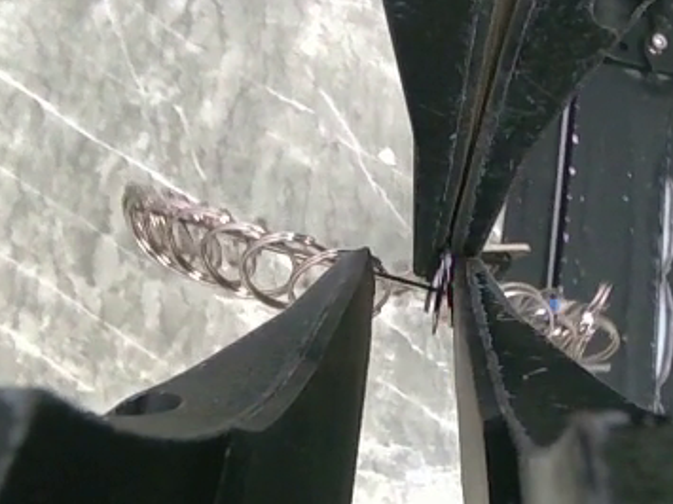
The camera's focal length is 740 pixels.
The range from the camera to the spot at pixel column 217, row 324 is 401 millimeters.
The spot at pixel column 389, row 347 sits 405 millimeters from the camera.
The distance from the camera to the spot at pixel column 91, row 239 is 405 millimeters.
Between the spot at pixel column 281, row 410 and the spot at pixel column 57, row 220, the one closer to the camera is the spot at pixel column 281, row 410.
